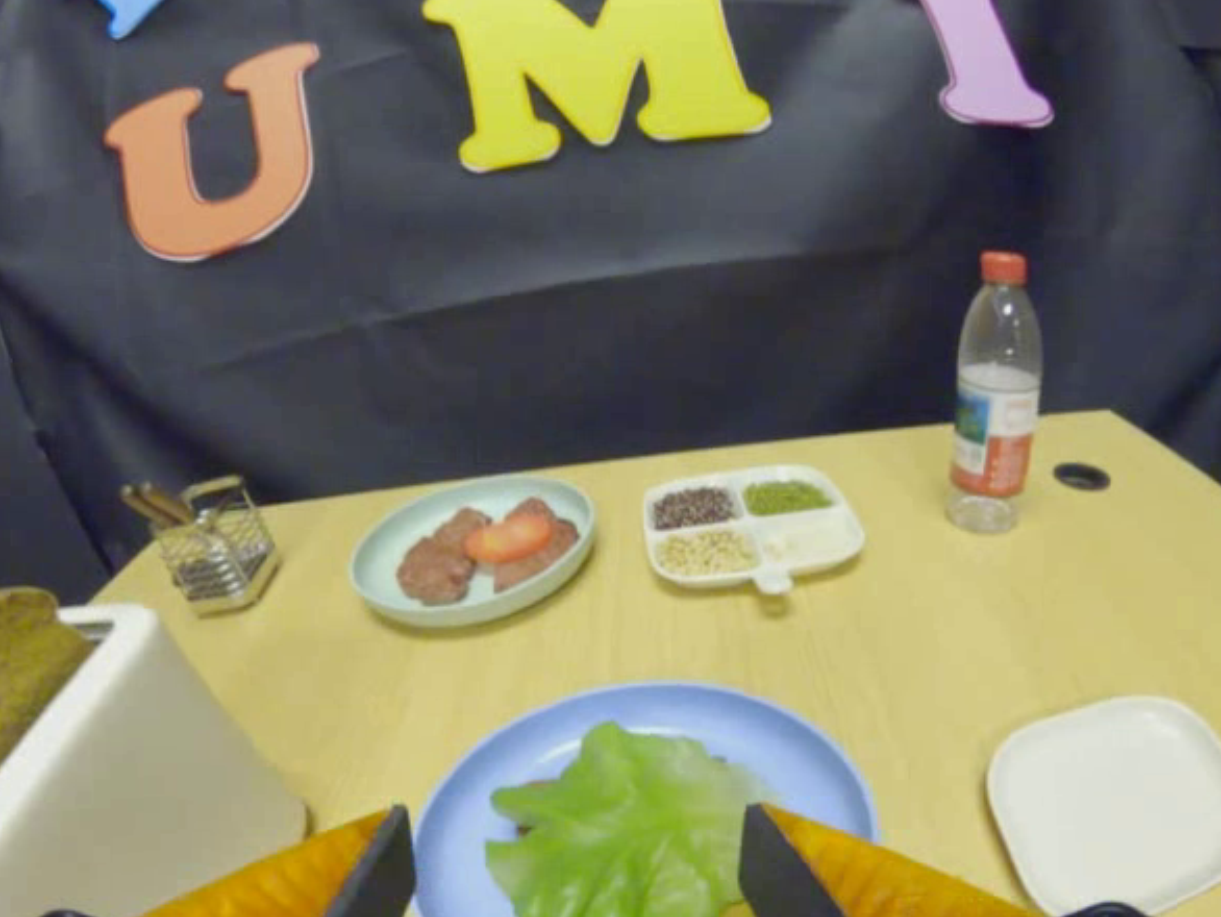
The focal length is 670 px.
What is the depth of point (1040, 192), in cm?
59.8
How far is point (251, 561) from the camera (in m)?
0.555
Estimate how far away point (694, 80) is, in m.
0.593
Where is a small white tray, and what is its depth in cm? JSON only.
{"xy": [803, 540], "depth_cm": 48.3}
